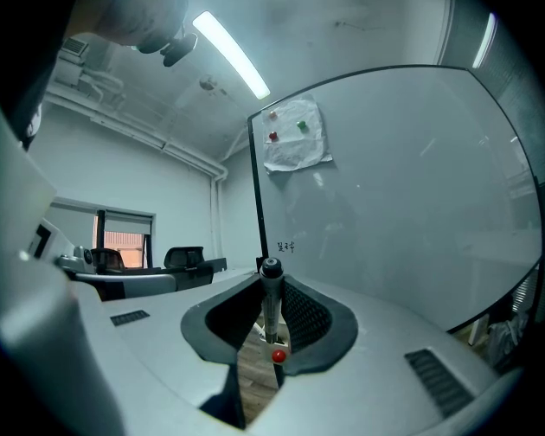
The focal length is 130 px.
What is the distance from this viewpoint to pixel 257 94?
1221mm

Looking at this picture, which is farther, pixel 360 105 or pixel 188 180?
pixel 188 180

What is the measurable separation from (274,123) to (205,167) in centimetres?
253.8

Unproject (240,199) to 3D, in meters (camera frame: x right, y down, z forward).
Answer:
(-0.696, -0.398, 2.727)

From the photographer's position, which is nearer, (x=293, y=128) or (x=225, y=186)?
(x=293, y=128)

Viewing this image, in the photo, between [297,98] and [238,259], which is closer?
[297,98]

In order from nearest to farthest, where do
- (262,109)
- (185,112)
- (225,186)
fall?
(262,109) → (185,112) → (225,186)

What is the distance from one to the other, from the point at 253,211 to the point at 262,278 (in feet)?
8.223

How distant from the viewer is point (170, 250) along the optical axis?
817mm

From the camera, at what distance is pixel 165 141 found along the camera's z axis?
4.950ft

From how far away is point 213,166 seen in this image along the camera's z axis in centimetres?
252.3

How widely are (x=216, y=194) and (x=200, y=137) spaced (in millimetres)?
1341

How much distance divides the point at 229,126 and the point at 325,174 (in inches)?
113.36

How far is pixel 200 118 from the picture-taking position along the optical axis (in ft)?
6.335

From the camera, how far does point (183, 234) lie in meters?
2.011

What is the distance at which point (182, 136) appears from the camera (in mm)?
2072

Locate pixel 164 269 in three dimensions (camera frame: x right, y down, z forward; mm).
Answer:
(-753, 368, 730)

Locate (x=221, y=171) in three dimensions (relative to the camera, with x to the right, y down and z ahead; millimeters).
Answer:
(-1138, -1038, 2720)

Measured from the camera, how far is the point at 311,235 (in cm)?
32.4

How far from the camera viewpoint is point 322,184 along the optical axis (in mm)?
321

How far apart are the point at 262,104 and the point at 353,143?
252.9 cm

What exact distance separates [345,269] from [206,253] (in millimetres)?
2580

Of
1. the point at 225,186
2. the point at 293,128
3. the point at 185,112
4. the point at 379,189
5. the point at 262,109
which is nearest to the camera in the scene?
the point at 379,189
